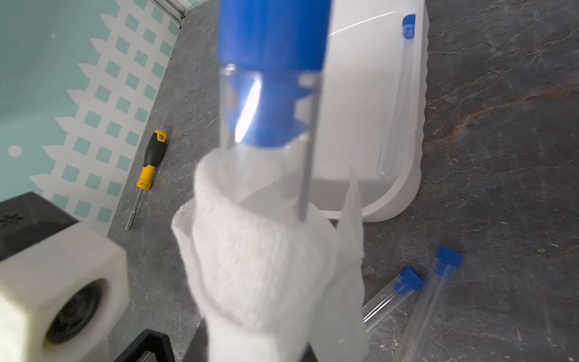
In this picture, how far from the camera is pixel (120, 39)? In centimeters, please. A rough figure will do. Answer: 66 cm
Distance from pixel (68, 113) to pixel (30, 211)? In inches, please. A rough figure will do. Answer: 25 in
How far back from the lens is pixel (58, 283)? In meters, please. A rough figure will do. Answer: 0.07 m
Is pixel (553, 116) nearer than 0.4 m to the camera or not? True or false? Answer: True
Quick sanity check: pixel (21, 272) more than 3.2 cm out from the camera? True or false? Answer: True
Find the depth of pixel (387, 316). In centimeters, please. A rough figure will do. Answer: 27 cm
